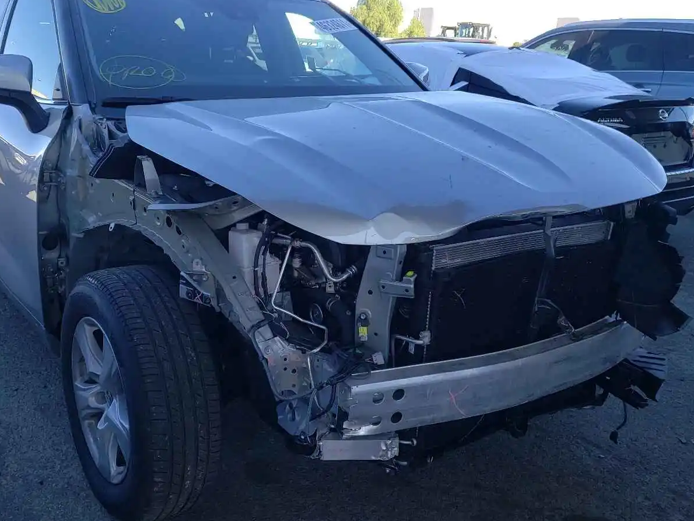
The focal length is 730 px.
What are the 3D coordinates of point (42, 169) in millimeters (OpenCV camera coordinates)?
(-1215, -363, 2871)

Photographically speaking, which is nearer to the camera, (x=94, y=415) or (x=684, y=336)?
(x=94, y=415)

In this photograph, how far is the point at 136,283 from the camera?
2429 millimetres

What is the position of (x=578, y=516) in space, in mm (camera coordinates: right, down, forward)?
(873, 964, 2785)

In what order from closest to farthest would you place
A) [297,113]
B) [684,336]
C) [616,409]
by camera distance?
[297,113]
[616,409]
[684,336]

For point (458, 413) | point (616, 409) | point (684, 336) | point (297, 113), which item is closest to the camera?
point (458, 413)

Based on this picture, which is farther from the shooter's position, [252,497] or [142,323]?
[252,497]

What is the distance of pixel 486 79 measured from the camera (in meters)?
6.36

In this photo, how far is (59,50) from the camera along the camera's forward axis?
9.84 ft

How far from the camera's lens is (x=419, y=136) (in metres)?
2.40

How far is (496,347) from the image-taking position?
7.79 feet

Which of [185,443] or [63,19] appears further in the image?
[63,19]

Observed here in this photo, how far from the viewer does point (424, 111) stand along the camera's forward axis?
2.71m

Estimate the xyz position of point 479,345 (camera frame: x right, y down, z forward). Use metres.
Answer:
(0.42, 0.27, 2.33)

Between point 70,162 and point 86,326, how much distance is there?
0.68 m

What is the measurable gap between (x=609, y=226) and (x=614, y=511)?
1.11 meters

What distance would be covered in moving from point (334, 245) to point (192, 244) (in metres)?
0.46

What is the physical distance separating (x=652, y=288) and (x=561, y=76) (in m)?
4.03

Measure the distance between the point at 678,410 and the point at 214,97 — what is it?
2642 mm

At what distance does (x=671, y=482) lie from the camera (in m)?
3.02

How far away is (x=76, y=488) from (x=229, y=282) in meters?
1.20

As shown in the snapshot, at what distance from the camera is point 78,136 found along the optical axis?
2759 mm

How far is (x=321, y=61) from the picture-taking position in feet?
11.9
